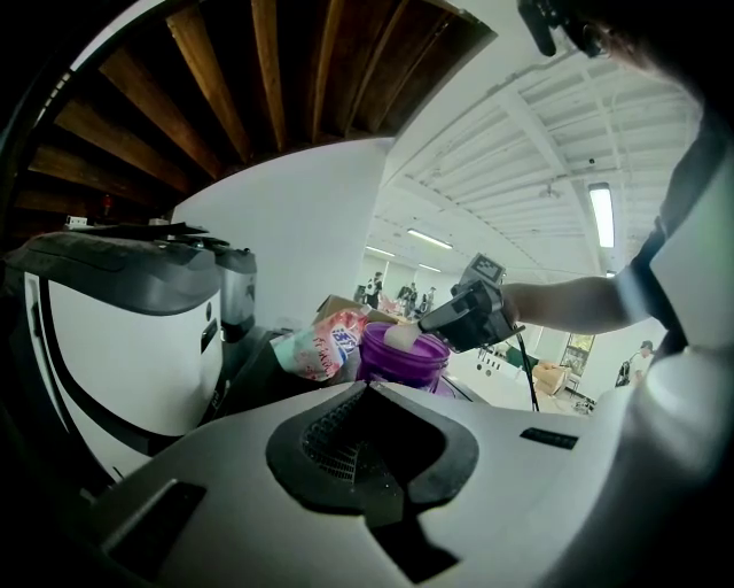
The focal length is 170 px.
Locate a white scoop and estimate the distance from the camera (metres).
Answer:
(400,334), 0.270 metres

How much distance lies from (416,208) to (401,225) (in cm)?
96.3

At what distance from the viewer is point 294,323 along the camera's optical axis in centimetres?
116.0

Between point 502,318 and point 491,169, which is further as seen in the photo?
point 491,169

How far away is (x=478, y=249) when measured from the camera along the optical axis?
3.799 metres

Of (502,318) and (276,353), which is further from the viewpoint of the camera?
(276,353)

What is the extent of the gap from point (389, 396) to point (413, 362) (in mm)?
165

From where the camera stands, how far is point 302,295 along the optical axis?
142.9 centimetres

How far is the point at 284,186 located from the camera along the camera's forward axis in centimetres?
117.7

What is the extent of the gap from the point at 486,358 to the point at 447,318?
10.053 feet

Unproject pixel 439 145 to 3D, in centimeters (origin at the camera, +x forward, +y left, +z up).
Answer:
(134.6, -75.6, 152.4)

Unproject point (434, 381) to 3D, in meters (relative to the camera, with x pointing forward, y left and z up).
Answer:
(0.262, -0.115, -0.144)

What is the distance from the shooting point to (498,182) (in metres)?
1.538

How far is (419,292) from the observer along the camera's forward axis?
5.820 metres

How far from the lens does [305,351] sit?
35.8 cm

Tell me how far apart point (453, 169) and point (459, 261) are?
3.505 meters

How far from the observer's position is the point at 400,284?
19.057 ft

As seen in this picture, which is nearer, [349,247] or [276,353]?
[276,353]
